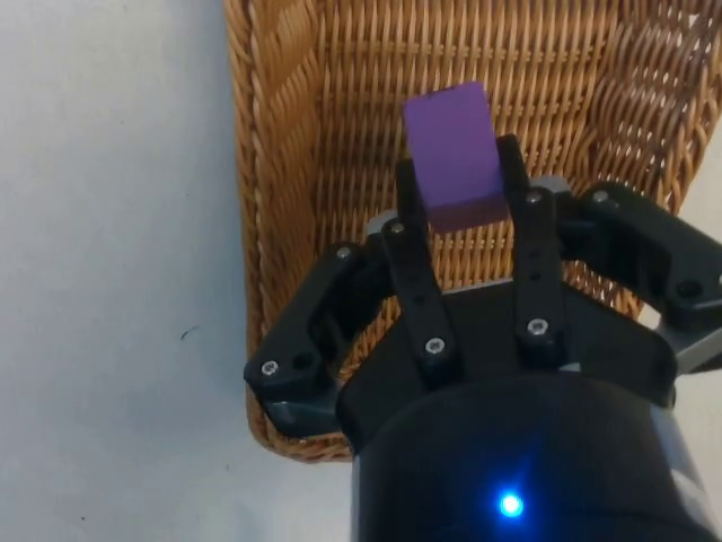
point (76, 375) depth: 0.436 m
point (49, 302) depth: 0.401 m
point (690, 119) depth: 0.275 m
point (119, 296) depth: 0.399 m
point (191, 440) depth: 0.472 m
point (416, 71) depth: 0.309 m
d(point (49, 302), point (416, 71)): 0.250 m
estimated depth of point (79, 393): 0.446 m
